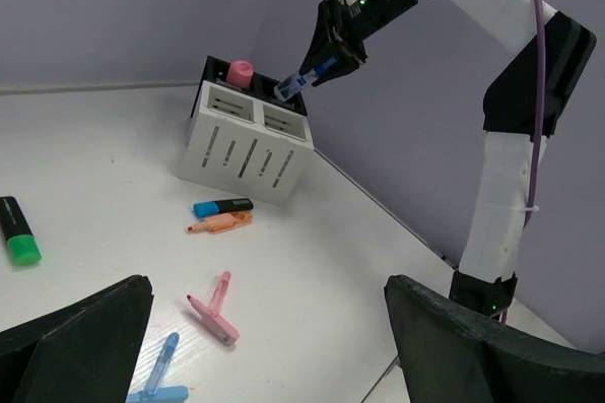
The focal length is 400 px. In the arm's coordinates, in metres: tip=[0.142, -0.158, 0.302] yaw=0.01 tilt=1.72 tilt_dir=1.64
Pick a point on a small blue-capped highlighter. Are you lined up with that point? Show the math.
Small blue-capped highlighter: pixel (154, 396)
Where the gripper would land if lowered straight down: below the picture
Error right in the picture ≈ -0.010 m
Error up in the picture ≈ 0.083 m
Picture right, in the arm's axes = (cos(yaw), sin(yaw)) = (cos(0.01), sin(0.01)) = (1.000, 0.010)
Picture up, in the arm's axes = (-sin(yaw), cos(yaw)) = (-0.010, 1.000)
Move = error right * picture right + error up * picture up = -0.010 * (1.000, 0.010) + 0.083 * (-0.010, 1.000) = (-0.011, 0.083) m
Target = tip + move = (0.142, -0.158) + (-0.011, 0.083) = (0.131, -0.075) m
Distance to move = sqrt((-0.011)^2 + 0.083^2) = 0.084 m
Lined up (within 0.02 m)? 0.084 >= 0.02, so no
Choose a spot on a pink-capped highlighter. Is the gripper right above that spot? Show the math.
Pink-capped highlighter: pixel (211, 317)
Where the gripper would land if lowered straight down: below the picture
Error right in the picture ≈ 0.032 m
Error up in the picture ≈ 0.189 m
Picture right, in the arm's axes = (cos(yaw), sin(yaw)) = (cos(0.01), sin(0.01)) = (1.000, 0.010)
Picture up, in the arm's axes = (-sin(yaw), cos(yaw)) = (-0.010, 1.000)
Move = error right * picture right + error up * picture up = 0.032 * (1.000, 0.010) + 0.189 * (-0.010, 1.000) = (0.030, 0.189) m
Target = tip + move = (0.142, -0.158) + (0.030, 0.189) = (0.172, 0.031) m
Distance to move = sqrt(0.030^2 + 0.189^2) = 0.191 m
Lined up (within 0.02 m)? 0.191 >= 0.02, so no
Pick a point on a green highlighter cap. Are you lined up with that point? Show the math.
Green highlighter cap: pixel (21, 244)
Where the gripper would land if lowered straight down: below the picture
Error right in the picture ≈ -0.189 m
Error up in the picture ≈ 0.221 m
Picture right, in the arm's axes = (cos(yaw), sin(yaw)) = (cos(0.01), sin(0.01)) = (1.000, 0.010)
Picture up, in the arm's axes = (-sin(yaw), cos(yaw)) = (-0.010, 1.000)
Move = error right * picture right + error up * picture up = -0.189 * (1.000, 0.010) + 0.221 * (-0.010, 1.000) = (-0.191, 0.219) m
Target = tip + move = (0.142, -0.158) + (-0.191, 0.219) = (-0.049, 0.061) m
Distance to move = sqrt((-0.191)^2 + 0.219^2) = 0.291 m
Lined up (within 0.02 m)? 0.291 >= 0.02, so no
